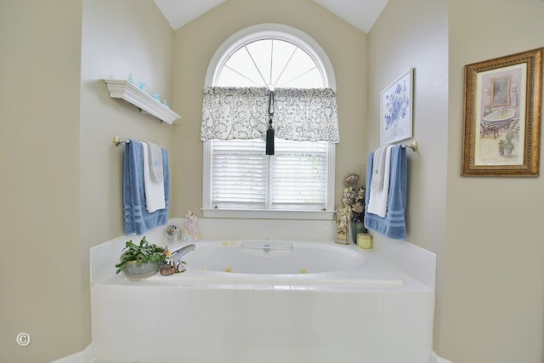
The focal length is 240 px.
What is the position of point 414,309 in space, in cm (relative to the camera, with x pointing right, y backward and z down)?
(84, -141, 75)

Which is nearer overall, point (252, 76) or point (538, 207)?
point (538, 207)

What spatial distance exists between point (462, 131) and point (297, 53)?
6.01ft

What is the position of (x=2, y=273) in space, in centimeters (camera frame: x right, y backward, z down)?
(-152, -134, 52)

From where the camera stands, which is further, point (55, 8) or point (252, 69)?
point (252, 69)

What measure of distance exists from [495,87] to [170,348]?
236 centimetres

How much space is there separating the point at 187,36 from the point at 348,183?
2255mm

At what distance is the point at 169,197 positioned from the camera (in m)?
2.35

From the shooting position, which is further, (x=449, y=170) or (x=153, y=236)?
(x=153, y=236)

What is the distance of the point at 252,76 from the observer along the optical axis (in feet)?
8.54

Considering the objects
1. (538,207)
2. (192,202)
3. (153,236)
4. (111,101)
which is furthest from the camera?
(192,202)

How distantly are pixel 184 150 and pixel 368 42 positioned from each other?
2200mm

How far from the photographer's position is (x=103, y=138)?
1513 mm

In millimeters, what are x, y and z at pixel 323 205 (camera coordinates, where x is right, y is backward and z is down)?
(546, -2529, 253)

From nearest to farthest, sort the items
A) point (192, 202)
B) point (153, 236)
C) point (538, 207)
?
point (538, 207)
point (153, 236)
point (192, 202)

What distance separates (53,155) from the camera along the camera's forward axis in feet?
4.38

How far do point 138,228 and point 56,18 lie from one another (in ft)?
4.34

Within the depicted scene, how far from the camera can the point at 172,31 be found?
2.46m

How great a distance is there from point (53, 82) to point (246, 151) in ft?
5.06

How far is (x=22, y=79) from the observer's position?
1.32 meters

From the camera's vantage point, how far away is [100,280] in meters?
1.48

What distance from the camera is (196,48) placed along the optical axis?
248cm

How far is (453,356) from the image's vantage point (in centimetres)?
136
